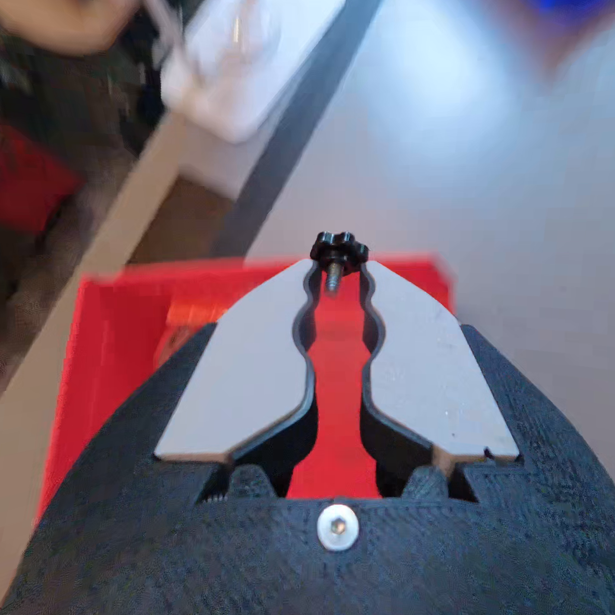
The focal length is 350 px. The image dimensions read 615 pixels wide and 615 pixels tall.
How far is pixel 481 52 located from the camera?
0.312 meters

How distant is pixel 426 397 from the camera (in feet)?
0.240

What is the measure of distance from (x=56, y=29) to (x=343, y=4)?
0.940ft

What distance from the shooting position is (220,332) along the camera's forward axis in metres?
0.094

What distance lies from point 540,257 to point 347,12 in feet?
1.116

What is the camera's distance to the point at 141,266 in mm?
421

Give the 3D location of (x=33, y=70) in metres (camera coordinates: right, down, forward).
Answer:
(-1.275, -1.127, 1.721)

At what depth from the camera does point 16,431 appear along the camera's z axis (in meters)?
0.443

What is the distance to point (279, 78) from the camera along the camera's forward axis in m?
0.386

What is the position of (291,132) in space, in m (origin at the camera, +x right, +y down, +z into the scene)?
(-0.015, -0.194, 0.376)

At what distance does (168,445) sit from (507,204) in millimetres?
322

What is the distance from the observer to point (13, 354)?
4.996ft

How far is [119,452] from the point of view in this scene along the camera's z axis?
68 millimetres

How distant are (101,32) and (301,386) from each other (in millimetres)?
330

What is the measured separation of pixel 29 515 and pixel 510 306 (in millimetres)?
533

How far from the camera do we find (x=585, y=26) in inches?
11.05

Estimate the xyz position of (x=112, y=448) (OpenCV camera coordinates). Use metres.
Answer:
(-0.035, 0.025, 0.069)
